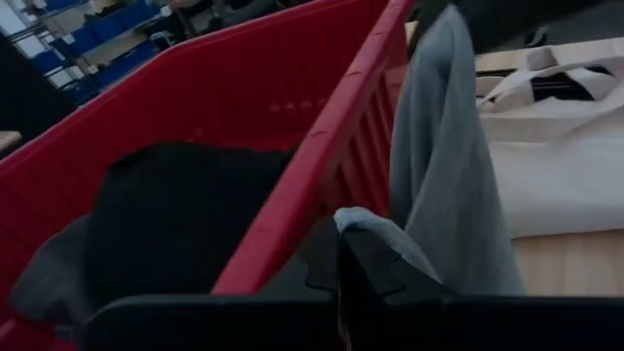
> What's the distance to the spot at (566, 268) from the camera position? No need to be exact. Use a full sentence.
From the lens, the spot at (566, 268) is about 0.30 m away.
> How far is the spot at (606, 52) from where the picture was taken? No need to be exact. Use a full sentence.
The range from the camera to the spot at (606, 52) is 0.51 m.
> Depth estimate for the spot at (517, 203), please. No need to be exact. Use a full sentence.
From where the picture was taken, the spot at (517, 203) is about 0.32 m away.
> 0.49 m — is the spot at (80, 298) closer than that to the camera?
yes
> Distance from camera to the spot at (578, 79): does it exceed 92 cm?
no
